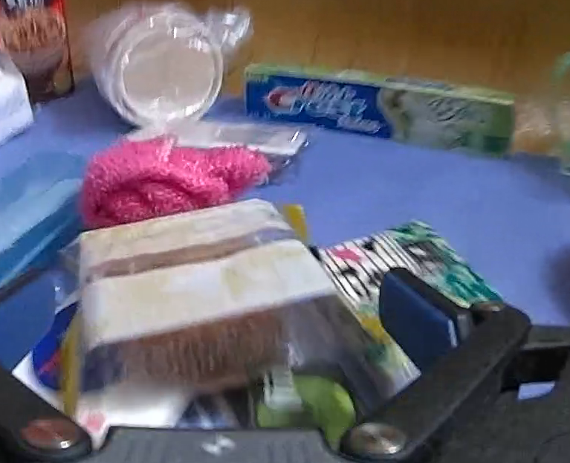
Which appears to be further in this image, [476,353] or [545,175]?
[545,175]

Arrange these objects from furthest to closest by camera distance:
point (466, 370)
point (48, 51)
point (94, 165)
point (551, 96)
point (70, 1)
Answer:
1. point (70, 1)
2. point (48, 51)
3. point (551, 96)
4. point (94, 165)
5. point (466, 370)

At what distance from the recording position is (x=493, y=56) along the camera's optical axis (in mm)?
382

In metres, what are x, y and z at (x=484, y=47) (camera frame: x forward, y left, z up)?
(0.383, -0.153, 0.132)

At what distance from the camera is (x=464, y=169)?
1.094 ft

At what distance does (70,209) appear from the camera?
24.8 cm

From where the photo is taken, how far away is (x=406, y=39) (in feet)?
1.337

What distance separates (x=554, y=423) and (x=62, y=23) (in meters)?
0.468

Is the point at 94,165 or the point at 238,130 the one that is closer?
the point at 94,165

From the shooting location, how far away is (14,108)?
36.0 cm

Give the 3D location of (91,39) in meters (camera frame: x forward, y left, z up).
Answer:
(0.374, 0.142, 0.141)

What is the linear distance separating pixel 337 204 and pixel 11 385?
248mm

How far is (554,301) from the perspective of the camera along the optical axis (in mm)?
223

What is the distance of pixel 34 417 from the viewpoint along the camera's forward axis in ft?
0.205

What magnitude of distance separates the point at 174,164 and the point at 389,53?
25.0 cm

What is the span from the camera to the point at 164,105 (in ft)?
1.217

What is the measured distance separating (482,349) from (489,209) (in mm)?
228

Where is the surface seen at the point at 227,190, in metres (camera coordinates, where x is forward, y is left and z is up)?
(0.250, 0.026, 0.018)

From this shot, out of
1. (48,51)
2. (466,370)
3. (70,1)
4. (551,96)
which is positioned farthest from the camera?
(70,1)

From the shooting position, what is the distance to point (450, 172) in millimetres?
331

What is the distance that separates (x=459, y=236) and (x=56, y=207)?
19.6 cm

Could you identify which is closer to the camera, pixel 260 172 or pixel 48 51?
pixel 260 172

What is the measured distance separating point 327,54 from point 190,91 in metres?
0.129
